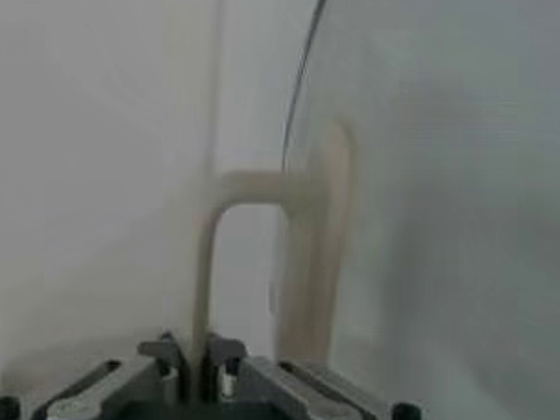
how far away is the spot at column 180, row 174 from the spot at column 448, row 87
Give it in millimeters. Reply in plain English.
Close to 343 mm.
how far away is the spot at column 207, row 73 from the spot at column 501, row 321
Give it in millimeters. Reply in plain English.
Close to 362 mm.
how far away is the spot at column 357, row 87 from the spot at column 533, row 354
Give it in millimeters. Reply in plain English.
Close to 132 mm.
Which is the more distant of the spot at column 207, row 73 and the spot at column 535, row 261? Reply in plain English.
The more distant is the spot at column 207, row 73.
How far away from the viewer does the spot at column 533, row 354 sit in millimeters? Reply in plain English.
The camera is 178 mm from the spot at column 533, row 354.
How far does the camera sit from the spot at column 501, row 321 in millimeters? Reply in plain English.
Approximately 189 mm.
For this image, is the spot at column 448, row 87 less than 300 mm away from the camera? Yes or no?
yes
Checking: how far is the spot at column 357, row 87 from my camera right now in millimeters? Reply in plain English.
Roughly 269 mm from the viewpoint.
